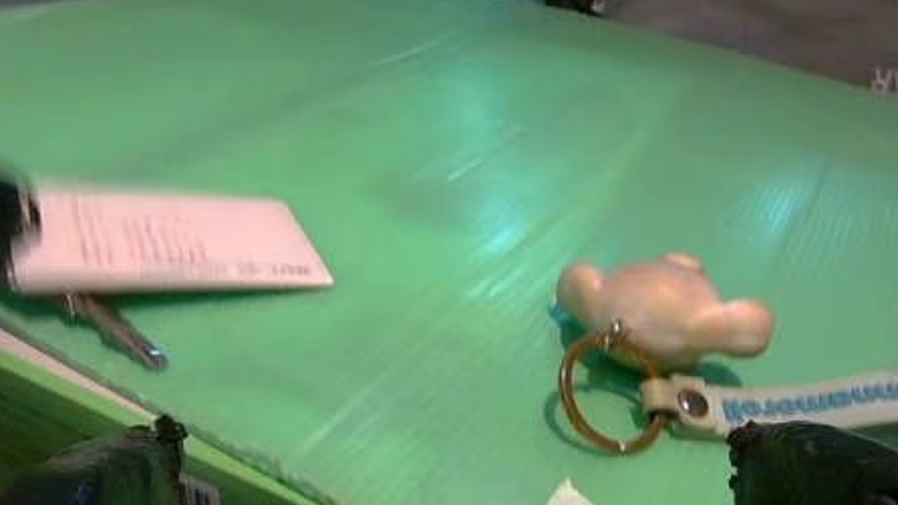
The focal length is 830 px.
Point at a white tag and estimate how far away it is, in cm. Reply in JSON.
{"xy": [103, 240], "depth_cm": 23.3}
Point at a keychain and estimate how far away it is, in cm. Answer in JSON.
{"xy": [657, 314], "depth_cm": 20.2}
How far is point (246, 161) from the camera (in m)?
0.304
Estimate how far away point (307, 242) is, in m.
0.255
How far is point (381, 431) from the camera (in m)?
0.193
